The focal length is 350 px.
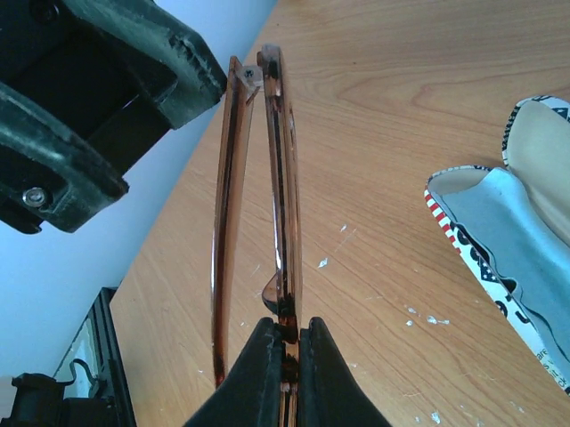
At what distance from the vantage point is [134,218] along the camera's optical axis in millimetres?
720

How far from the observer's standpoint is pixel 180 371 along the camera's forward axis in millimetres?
428

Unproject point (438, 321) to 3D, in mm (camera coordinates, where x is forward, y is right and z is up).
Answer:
(236, 105, -75)

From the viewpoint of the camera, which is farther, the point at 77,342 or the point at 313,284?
the point at 77,342

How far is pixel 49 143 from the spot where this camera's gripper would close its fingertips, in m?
0.072

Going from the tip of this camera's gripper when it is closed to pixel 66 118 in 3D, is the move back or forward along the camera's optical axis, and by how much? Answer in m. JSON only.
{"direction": "forward", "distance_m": 0.032}

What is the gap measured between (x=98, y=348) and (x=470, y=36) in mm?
713

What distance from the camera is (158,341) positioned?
493 millimetres

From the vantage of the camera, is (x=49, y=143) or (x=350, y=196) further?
(x=350, y=196)

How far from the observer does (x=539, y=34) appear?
26.0 centimetres

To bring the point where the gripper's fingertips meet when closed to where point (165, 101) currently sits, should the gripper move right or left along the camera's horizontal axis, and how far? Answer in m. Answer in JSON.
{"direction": "left", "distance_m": 0.046}

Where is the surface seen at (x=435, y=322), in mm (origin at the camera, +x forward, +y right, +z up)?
(237, 103, -76)

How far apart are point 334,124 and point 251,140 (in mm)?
162

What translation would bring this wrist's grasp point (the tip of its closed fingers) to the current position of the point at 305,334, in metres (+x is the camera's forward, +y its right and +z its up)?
(-0.014, 0.003, 0.004)

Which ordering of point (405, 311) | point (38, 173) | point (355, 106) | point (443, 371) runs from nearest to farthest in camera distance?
point (38, 173) < point (443, 371) < point (405, 311) < point (355, 106)

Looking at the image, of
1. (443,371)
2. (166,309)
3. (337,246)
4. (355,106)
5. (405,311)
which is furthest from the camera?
(166,309)

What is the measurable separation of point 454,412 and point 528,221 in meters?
0.123

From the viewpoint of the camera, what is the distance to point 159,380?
0.453 m

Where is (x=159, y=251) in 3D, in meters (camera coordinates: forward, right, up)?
(0.603, -0.216, -0.069)

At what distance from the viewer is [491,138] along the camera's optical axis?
25.7 cm

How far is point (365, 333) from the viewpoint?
271 mm

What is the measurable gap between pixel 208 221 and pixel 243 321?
0.187 metres

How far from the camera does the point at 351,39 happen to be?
42.9 cm

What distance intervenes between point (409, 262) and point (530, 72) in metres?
0.166

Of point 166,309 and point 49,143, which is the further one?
point 166,309

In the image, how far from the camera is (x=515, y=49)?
0.269m

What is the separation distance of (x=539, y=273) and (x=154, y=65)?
218mm
